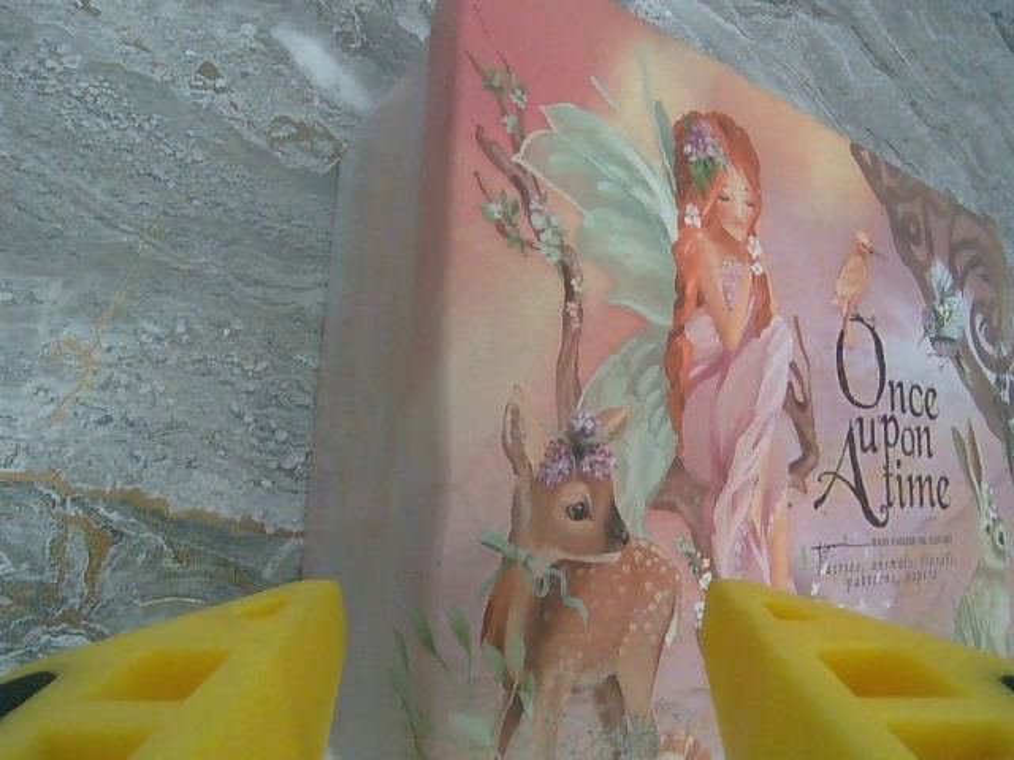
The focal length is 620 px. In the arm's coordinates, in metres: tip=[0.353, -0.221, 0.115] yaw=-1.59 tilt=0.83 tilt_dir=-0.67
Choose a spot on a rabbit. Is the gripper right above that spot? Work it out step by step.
Rabbit: at (984, 608)
Where the gripper would land: (484, 603)
Error right in the image ≈ 0.189 m
Error up in the image ≈ -0.018 m
Image right, in the arm's axes = (cos(yaw), sin(yaw)) = (cos(-1.59), sin(-1.59)) = (-0.019, -1.000)
Image up, in the arm's axes = (-sin(yaw), cos(yaw)) = (1.000, -0.019)
Move = error right * image right + error up * image up = 0.189 * (-0.019, -1.000) + (-0.018) * (1.000, -0.019) = (-0.022, -0.189) m
Target = tip + move = (0.353, -0.221) + (-0.022, -0.189) = (0.331, -0.410) m
Length of the move = sqrt((-0.022)^2 + (-0.189)^2) = 0.190 m
Lined up (within 0.02 m)? 0.190 >= 0.02, so no
